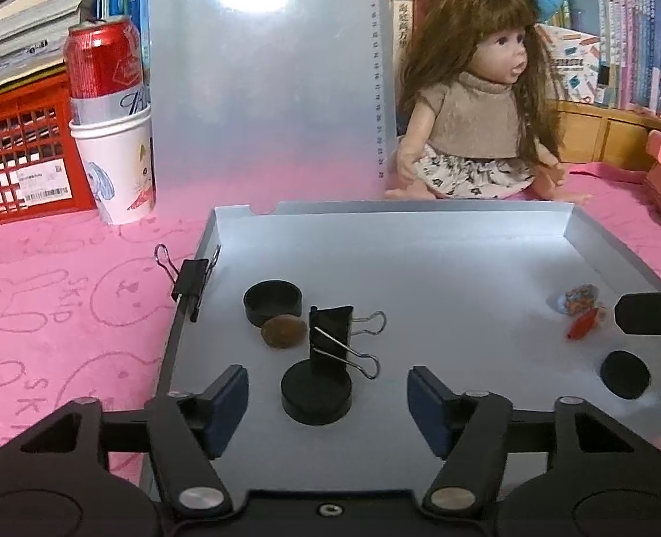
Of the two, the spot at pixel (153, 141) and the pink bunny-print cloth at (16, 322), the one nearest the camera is the pink bunny-print cloth at (16, 322).
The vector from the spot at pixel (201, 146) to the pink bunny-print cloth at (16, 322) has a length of twenty-two centimetres.
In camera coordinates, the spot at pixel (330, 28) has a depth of thirty-five centimetres.
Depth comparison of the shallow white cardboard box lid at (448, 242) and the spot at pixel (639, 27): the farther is the spot at pixel (639, 27).
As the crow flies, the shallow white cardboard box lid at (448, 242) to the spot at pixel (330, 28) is twenty-two centimetres.
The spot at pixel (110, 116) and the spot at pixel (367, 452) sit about thirty-one centimetres from each other.
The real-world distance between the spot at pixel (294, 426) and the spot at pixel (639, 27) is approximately seventy centimetres.
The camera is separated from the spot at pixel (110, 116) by thirty centimetres.
